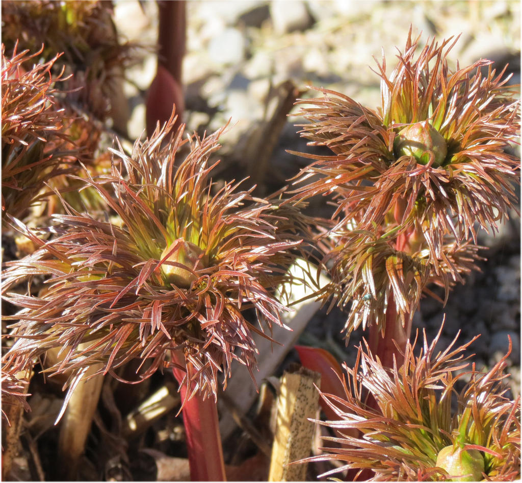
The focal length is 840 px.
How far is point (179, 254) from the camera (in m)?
0.214
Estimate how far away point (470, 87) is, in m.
0.226
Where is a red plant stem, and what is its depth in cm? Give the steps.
Position in the image: (390, 336)
Opposite edges: (386, 367), (392, 293)
Apparent size = √((392 − 386)² + (367 − 293)²) = 74 px
True size ≈ 2.1 cm
Distance from the camera = focal length × true size ÷ apparent size = 840 × 2.1 ÷ 74 = 23.8 cm
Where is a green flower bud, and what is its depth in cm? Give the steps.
Position in the image: (421, 143)
Opposite edges: (395, 136), (447, 151)
Apparent size = √((447 − 395)² + (151 − 136)²) = 54 px
True size ≈ 1.4 cm
Distance from the camera = focal length × true size ÷ apparent size = 840 × 1.4 ÷ 54 = 21.8 cm
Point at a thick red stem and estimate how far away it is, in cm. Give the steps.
Position in the image: (201, 433)
Opposite edges: (176, 351), (213, 480)
Apparent size = √((213 − 176)² + (480 − 351)²) = 134 px
True size ≈ 3.8 cm
Distance from the camera = focal length × true size ÷ apparent size = 840 × 3.8 ÷ 134 = 23.8 cm
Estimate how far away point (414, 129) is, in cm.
21.4
